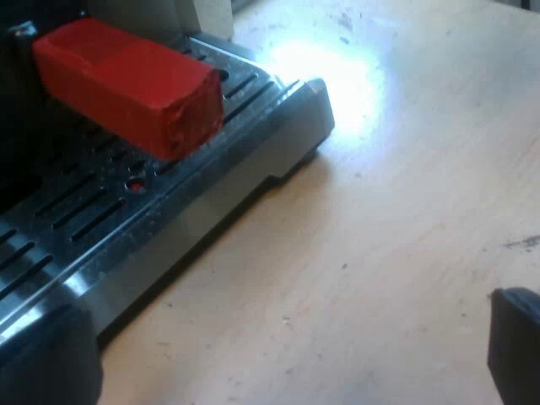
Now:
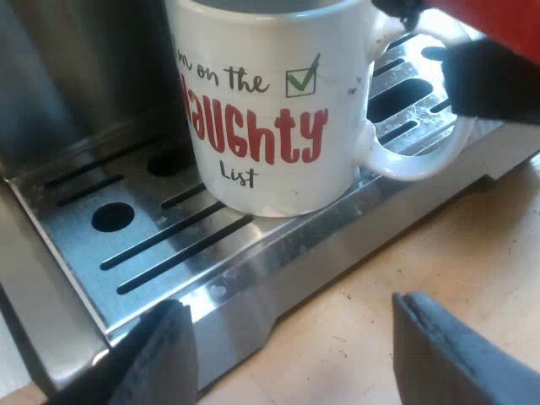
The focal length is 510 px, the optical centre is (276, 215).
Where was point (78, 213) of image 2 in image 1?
out of view
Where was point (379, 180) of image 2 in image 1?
[169, 201]
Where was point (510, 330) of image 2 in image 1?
[304, 300]
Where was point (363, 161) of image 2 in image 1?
moved
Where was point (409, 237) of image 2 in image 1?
[221, 239]
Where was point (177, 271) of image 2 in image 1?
out of view
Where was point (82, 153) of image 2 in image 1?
out of view
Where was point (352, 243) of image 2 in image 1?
[155, 260]
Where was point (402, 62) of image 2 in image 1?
hidden
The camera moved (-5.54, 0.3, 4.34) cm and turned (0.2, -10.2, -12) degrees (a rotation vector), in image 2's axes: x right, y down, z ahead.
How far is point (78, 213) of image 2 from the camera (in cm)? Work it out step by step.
In image 1: out of view, so can't triangulate
Depth ≈ 23.3 cm
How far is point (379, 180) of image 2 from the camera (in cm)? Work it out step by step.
In image 1: (169, 201)
Lens distortion: small
With the camera's turn undone = (169, 201) rotated by (-0.2, 10.2, 12) degrees = (266, 191)
Shift in x = 266 - 379 = -113 px
Pixels from centre = 266 - 276 = -10 px
Depth = (focal length · move right - pixels from centre · move ahead) / shift = (510 · (-5.54) - (-10) · 4.34) / (-113) = (-2825.4 - (-43.4)) / (-113) = -2782 / (-113) = 24.6 cm
